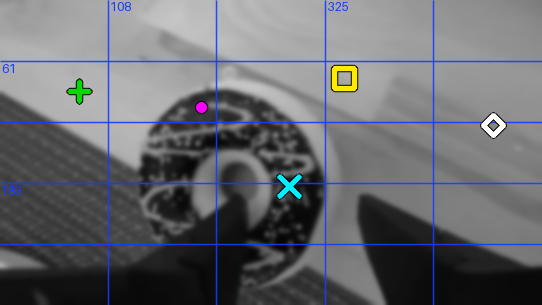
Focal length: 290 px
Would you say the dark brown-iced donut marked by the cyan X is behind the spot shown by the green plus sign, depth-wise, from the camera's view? no
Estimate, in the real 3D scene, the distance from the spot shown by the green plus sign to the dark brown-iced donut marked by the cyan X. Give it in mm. approx. 137 mm
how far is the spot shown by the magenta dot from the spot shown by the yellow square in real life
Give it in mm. approx. 63 mm
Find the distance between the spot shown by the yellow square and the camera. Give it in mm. approx. 126 mm
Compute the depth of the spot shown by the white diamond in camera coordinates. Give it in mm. approx. 112 mm
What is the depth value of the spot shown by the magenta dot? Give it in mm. approx. 106 mm
